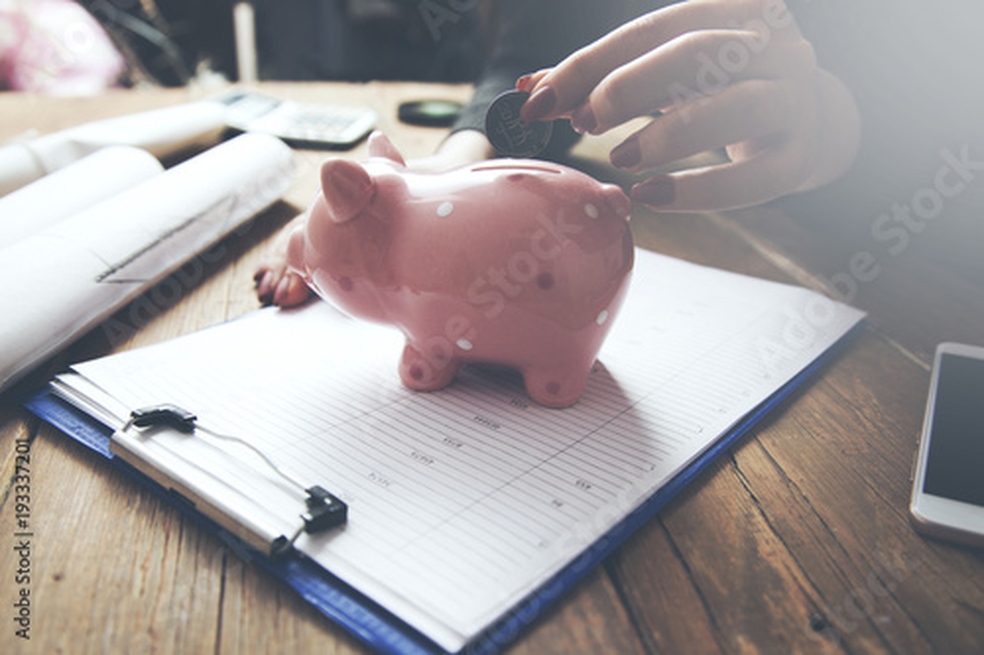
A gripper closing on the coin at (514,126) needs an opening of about 2.6 cm.
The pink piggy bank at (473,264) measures 7.7 cm across.
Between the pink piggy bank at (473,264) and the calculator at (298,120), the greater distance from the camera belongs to the calculator.
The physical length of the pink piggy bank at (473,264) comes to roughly 11.1 cm.
